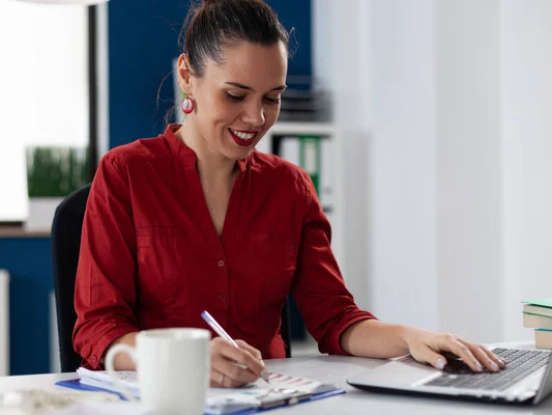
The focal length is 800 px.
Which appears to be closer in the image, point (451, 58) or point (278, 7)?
point (451, 58)

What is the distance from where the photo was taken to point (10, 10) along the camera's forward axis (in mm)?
3636

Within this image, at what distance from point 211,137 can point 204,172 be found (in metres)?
0.09

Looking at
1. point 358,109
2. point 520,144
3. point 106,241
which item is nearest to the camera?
point 106,241

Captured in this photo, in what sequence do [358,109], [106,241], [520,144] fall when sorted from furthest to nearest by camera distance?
[358,109] → [520,144] → [106,241]

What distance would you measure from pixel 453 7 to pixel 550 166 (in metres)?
0.73

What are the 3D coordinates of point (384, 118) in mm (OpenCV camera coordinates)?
(448, -365, 3285)

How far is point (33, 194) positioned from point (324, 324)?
2.33 m

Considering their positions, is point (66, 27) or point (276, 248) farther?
point (66, 27)

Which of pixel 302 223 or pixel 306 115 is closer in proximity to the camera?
pixel 302 223

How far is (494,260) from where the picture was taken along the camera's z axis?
303cm

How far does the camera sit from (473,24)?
3.01 m

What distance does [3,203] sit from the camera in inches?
144

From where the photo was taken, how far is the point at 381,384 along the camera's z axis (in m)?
1.01

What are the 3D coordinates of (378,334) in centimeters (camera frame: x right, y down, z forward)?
(17, 21, 134)

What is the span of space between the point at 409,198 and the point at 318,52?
989mm

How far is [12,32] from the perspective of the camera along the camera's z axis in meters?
3.65

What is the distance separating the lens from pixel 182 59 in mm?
1529

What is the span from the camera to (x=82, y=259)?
1350 millimetres

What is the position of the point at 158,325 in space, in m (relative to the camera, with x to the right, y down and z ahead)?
(-0.21, 0.21, 1.42)

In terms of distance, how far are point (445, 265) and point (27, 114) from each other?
2.01 m

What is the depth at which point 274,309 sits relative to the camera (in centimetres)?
152

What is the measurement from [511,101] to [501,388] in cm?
213
